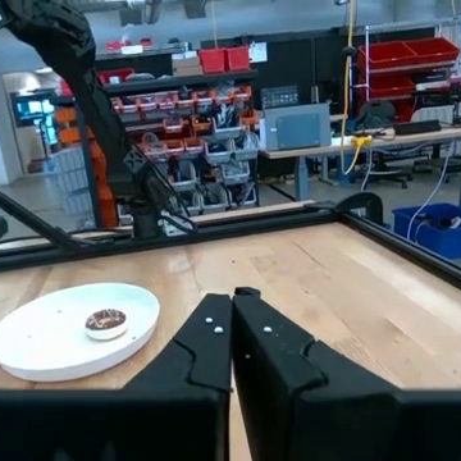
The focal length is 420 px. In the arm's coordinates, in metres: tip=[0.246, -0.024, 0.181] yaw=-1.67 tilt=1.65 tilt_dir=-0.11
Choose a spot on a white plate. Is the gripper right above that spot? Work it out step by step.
White plate: pixel (42, 347)
Where the gripper would land: below the image
Gap right in the image ≈ -0.197 m
Gap up in the image ≈ 0.309 m
Image right, in the arm's axes = (cos(yaw), sin(yaw)) = (cos(-1.67), sin(-1.67)) = (-0.099, -0.995)
Image up, in the arm's axes = (-sin(yaw), cos(yaw)) = (0.995, -0.099)
Move = gap right × image right + gap up × image up = -0.197 × (-0.099, -0.995) + 0.309 × (0.995, -0.099) = (0.327, 0.165) m
Goal = tip + move = (0.246, -0.024) + (0.327, 0.165) = (0.573, 0.141) m
Length of the move = √(0.327² + 0.165²) = 0.366 m
Lined up (within 0.02 m)? 0.366 ≥ 0.02, so no
